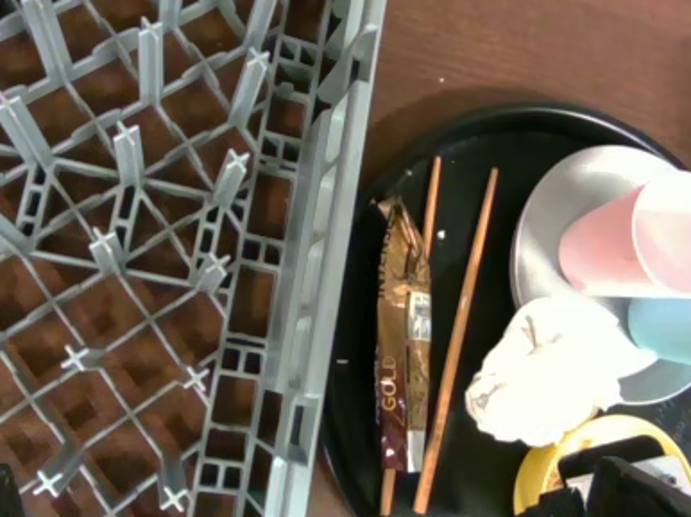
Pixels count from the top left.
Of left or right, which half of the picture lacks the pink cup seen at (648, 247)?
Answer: Left.
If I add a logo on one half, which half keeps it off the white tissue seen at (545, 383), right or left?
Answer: Left.
